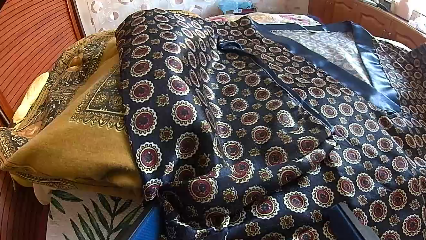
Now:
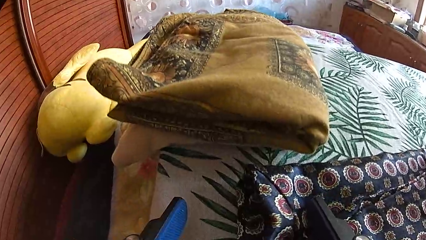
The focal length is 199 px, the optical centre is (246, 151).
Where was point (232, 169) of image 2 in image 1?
[88, 211]
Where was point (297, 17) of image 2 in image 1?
[262, 4]
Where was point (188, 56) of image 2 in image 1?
[59, 98]
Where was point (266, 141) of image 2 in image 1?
[91, 189]
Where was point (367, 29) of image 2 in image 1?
[337, 6]
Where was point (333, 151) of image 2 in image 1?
hidden
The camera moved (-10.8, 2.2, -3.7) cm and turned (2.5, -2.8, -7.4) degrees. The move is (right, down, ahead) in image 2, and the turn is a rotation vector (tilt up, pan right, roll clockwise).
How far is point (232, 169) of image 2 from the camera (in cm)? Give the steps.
In image 1: (88, 211)
Lens distortion: too large to triangulate
Depth ≈ 14.9 cm
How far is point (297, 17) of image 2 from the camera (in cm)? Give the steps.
In image 1: (262, 4)
Lens distortion: too large to triangulate
Depth ≈ 166.0 cm
